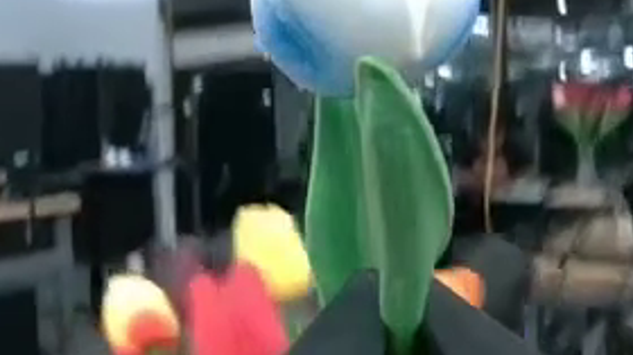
Input: Hey, how wide's the tulip seen at x=136, y=315? Measure in centimetres. Number only.
Output: 3.1
